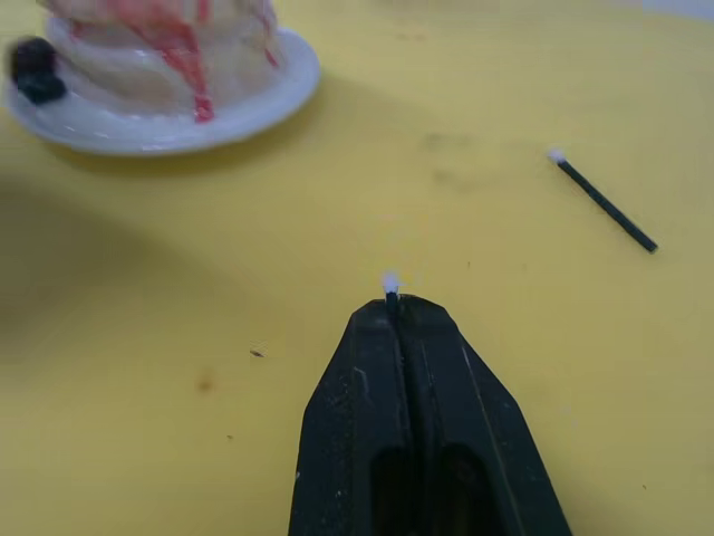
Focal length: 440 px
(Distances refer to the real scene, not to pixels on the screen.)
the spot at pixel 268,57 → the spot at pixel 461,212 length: 96 mm
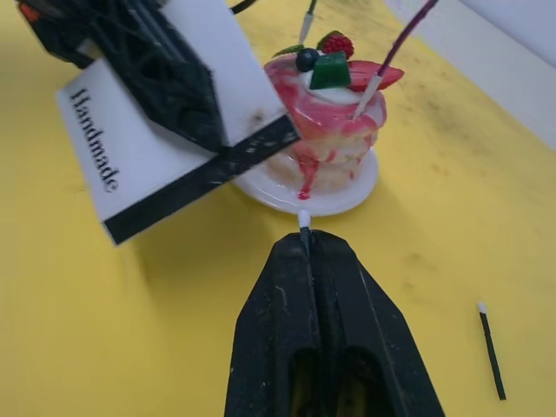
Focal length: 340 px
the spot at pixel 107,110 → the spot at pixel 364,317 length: 137 mm
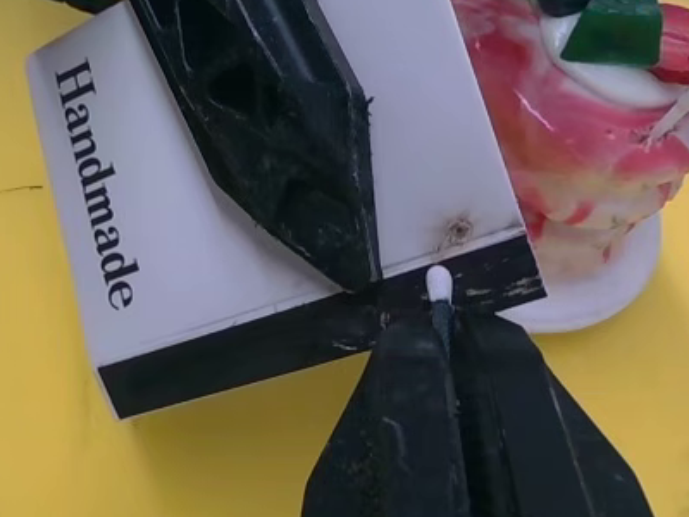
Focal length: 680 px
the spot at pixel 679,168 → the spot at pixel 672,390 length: 80 mm
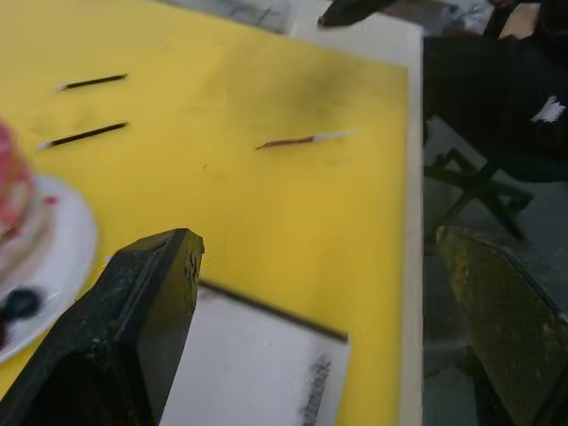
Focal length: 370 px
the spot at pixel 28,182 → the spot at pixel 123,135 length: 97 mm
